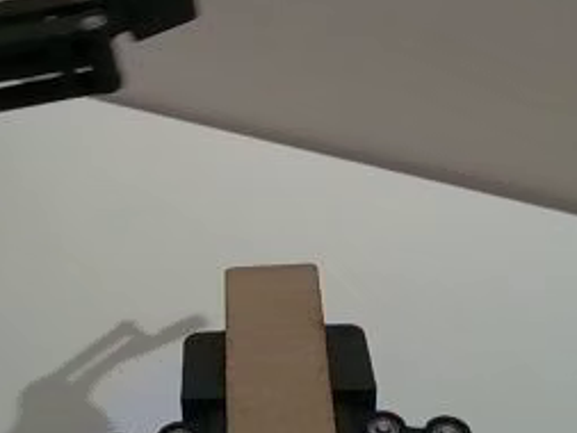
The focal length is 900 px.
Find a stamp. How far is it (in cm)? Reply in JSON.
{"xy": [272, 399], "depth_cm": 15.0}
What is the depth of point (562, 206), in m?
0.453
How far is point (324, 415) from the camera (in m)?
0.148
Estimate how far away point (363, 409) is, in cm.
15.1
